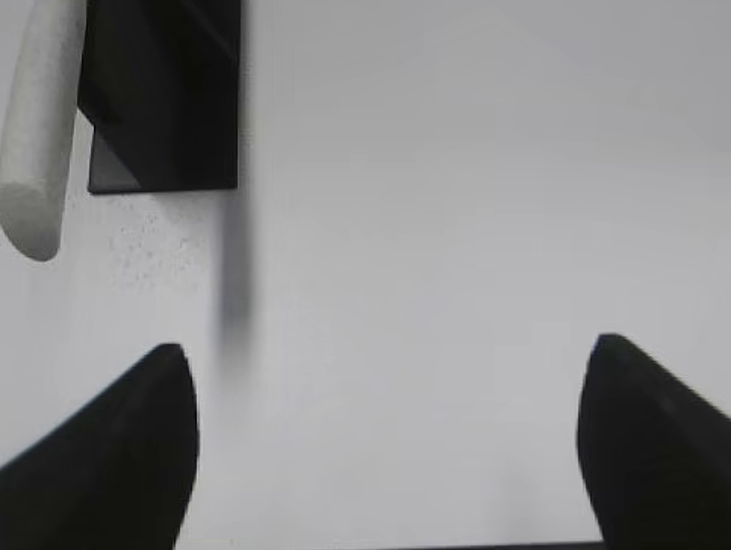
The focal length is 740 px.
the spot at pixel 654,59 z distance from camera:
41.5 cm
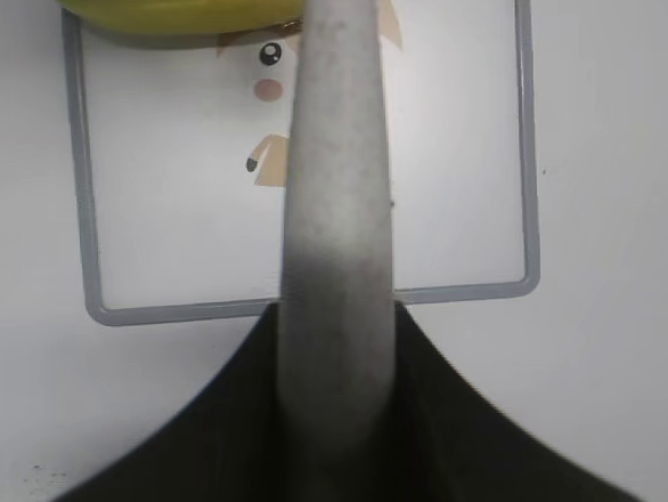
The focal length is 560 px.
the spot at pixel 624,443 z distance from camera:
30.0 cm
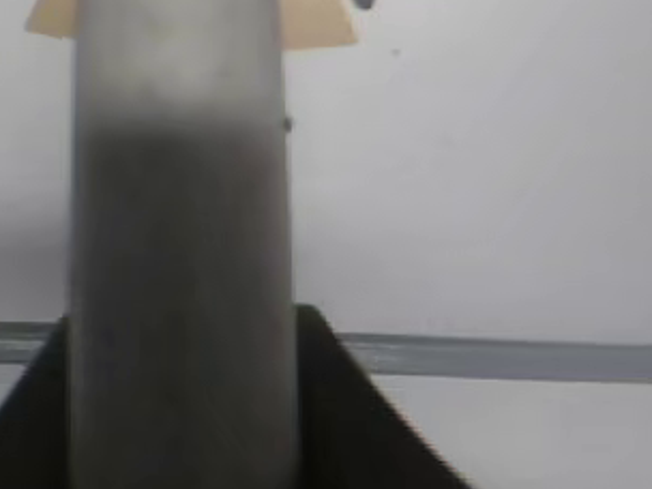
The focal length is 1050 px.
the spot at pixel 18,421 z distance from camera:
9.1 cm
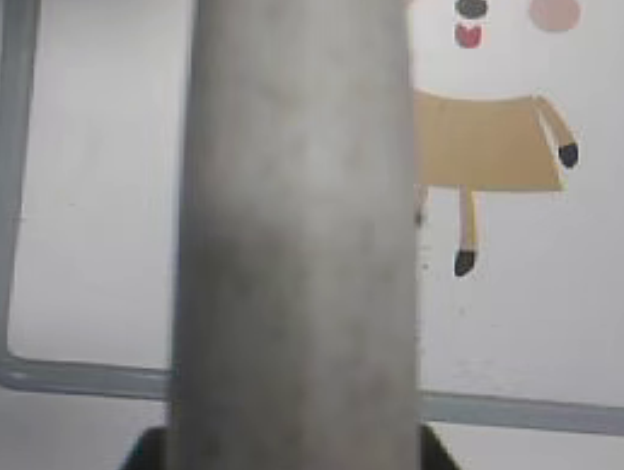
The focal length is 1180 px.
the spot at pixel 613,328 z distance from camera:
31.6 cm
